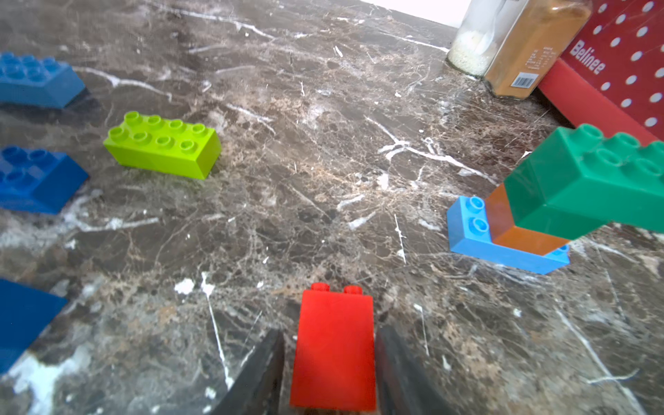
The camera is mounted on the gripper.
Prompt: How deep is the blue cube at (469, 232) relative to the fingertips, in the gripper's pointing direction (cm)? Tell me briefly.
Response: Around 6.2 cm to go.

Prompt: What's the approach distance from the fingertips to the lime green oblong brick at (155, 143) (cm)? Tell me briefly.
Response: Close to 9.2 cm.

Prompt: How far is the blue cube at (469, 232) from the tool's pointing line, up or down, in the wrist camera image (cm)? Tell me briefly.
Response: That's 0.9 cm up, gripper frame.

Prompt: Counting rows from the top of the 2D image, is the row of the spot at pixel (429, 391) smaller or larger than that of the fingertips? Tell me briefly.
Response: The row number is larger for the spot at pixel (429, 391).

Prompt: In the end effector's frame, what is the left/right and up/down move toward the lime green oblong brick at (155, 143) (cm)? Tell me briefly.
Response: The gripper should go 11.8 cm left and 5.4 cm up.

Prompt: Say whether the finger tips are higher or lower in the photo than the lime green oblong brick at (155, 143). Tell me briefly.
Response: In the photo, the finger tips appear lower than the lime green oblong brick at (155, 143).

